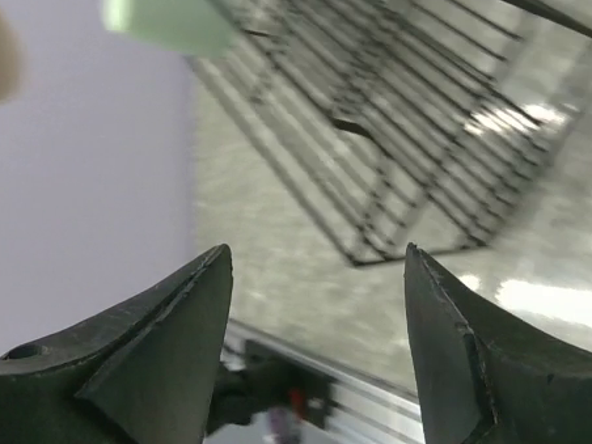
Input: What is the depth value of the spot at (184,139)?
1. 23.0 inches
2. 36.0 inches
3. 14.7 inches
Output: 2
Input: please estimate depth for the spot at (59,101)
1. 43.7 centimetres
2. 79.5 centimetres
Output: 2
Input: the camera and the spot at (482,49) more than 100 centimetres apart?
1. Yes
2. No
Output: 2
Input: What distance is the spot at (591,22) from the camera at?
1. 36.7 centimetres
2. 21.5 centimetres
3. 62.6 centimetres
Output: 1
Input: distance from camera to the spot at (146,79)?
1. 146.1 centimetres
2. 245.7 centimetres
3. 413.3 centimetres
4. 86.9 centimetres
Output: 4
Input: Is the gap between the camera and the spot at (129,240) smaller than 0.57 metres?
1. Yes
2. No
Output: 2
